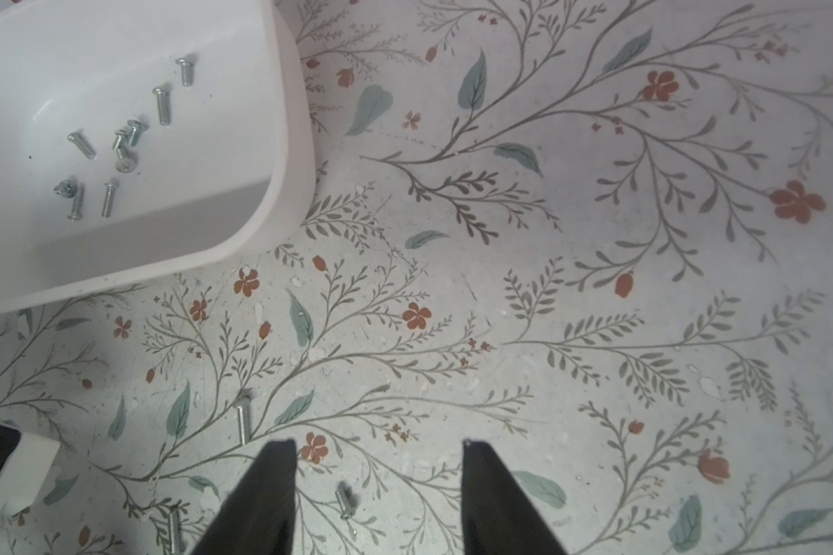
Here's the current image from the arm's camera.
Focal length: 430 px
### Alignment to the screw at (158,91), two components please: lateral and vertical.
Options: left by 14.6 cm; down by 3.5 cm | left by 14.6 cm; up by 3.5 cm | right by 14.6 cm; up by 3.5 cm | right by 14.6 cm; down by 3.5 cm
left by 14.6 cm; up by 3.5 cm

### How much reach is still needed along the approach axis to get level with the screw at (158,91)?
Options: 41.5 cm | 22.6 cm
22.6 cm

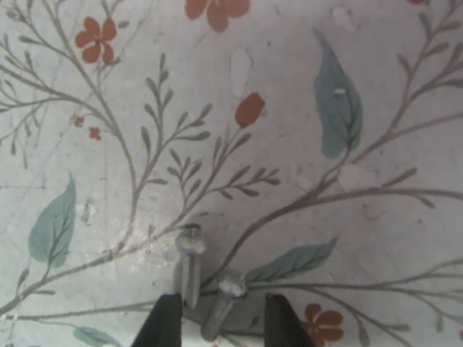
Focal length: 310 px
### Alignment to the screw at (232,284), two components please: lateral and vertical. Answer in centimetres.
right by 0.3 cm; up by 0.4 cm

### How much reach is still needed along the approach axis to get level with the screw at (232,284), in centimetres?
0.6 cm

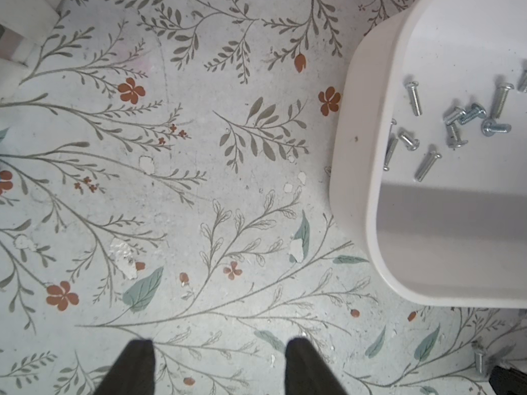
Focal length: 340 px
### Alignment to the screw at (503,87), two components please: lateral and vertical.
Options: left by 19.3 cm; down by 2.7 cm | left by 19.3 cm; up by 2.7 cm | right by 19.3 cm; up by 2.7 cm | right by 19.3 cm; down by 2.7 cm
right by 19.3 cm; up by 2.7 cm

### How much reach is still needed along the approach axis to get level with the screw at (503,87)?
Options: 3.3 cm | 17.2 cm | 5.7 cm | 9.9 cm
17.2 cm

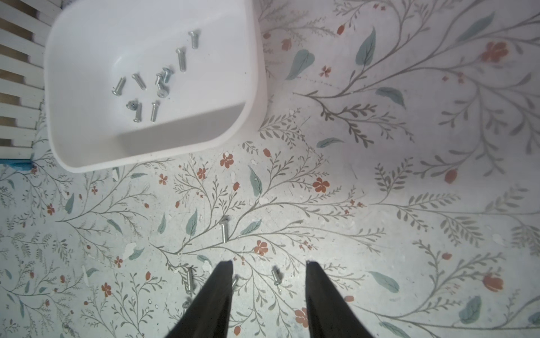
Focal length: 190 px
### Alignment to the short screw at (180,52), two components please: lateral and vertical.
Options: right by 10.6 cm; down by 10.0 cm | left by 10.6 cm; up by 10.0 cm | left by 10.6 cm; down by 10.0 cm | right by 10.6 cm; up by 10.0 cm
left by 10.6 cm; up by 10.0 cm

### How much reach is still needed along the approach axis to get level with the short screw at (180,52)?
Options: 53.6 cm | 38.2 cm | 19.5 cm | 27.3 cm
19.5 cm

